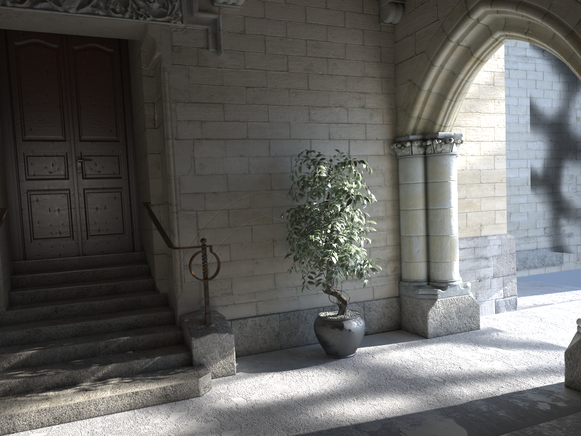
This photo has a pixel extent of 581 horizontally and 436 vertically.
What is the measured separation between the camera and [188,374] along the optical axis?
129 inches

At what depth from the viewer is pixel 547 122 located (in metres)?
5.22

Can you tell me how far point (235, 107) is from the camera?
3907mm

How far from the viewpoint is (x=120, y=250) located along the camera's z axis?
187 inches

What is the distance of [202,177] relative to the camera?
3.83 meters

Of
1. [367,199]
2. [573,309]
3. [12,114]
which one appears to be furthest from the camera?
[573,309]

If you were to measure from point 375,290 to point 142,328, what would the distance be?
2.02 m

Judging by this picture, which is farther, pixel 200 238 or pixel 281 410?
pixel 200 238

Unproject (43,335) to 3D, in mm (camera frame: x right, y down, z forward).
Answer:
(-1749, 668, 3558)

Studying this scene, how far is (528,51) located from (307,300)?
5972 millimetres

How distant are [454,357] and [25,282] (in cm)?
348

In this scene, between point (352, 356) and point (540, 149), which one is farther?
point (540, 149)

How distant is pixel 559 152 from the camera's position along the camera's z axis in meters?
5.12

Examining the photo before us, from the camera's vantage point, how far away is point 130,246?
4785 mm

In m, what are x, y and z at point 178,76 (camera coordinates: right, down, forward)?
(-0.83, -1.22, 3.72)

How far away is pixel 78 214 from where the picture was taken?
4579mm

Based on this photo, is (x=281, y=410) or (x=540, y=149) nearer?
(x=281, y=410)

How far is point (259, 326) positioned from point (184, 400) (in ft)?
3.44

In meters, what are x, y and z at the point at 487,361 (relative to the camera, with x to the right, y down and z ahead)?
(1.41, 0.87, 3.61)

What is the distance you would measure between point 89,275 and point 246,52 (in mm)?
2300

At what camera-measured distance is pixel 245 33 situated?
154 inches

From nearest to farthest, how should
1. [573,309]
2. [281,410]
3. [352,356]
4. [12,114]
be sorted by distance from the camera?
[281,410]
[352,356]
[12,114]
[573,309]

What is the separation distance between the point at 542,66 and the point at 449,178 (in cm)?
203
